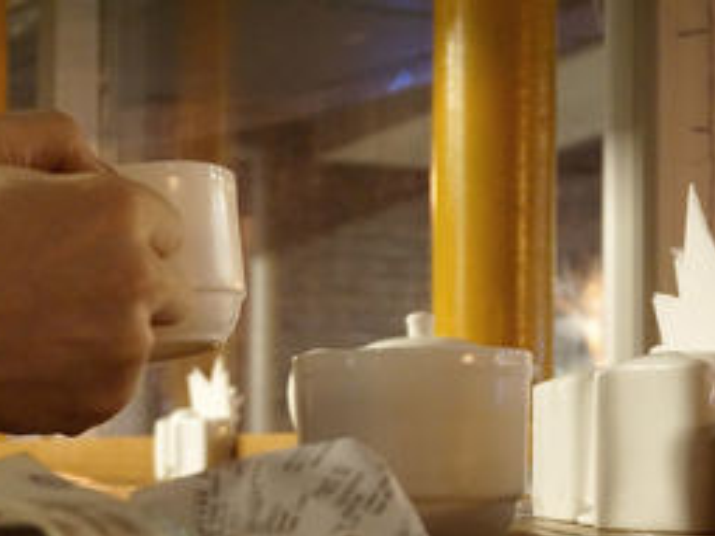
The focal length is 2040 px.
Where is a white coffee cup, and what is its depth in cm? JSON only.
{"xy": [200, 251], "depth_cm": 85.7}
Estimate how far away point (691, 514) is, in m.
0.889
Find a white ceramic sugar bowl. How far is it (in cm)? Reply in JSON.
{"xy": [427, 419], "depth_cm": 77.7}
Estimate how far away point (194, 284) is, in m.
0.858
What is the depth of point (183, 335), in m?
0.870
